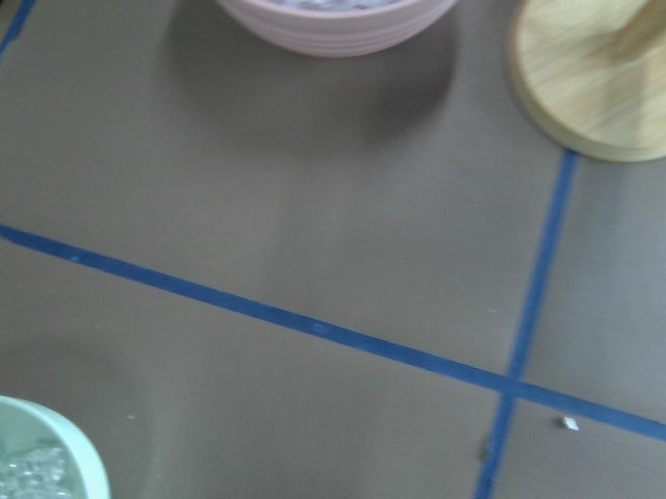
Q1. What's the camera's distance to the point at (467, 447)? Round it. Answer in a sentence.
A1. The point at (467, 447) is at a depth of 11 inches.

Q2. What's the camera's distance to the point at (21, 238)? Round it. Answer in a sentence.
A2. The point at (21, 238) is at a depth of 12 inches.

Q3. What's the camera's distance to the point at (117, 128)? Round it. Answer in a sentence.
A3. The point at (117, 128) is at a depth of 13 inches.

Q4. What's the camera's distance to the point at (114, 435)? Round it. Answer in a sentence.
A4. The point at (114, 435) is at a depth of 11 inches.

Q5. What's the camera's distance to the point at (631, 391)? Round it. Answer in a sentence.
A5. The point at (631, 391) is at a depth of 11 inches.

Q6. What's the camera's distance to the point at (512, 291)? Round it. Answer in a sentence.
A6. The point at (512, 291) is at a depth of 12 inches.

